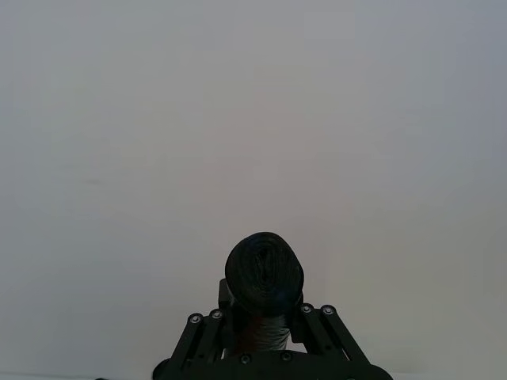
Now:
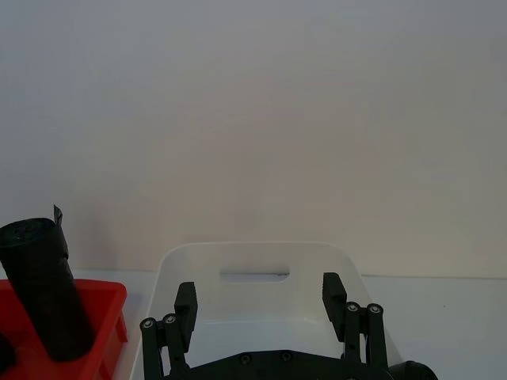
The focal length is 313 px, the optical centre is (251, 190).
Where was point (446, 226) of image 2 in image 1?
out of view
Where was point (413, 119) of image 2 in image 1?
[489, 259]
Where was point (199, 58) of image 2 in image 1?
[294, 223]
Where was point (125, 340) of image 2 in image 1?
out of view
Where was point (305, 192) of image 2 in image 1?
[392, 323]
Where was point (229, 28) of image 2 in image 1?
[317, 202]
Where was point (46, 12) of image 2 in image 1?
[185, 201]
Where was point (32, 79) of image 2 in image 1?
[170, 243]
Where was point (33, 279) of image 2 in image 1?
out of view
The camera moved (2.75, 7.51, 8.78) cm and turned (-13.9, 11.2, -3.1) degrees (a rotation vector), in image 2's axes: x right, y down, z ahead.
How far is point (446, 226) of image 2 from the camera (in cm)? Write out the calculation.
Same point in image 1: out of view, so can't triangulate
Depth ≈ 41.3 cm
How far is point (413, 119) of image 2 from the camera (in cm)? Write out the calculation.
Same point in image 1: (489, 259)
Lens distortion: small
Without the rotation = (489, 259) rotated by (13.9, -11.2, 3.1) degrees = (398, 188)
Parallax in y = 188 − 119 = 69 px
Pixels from centre = 188 − 190 = -2 px
Depth = (focal length × move down − pixels from centre × move ahead) / parallax = (313 × 7.51 − (-2) × 8.78) / 69 = (2350.63 − (-17.56)) / 69 = 2368.19 / 69 = 34.3 cm
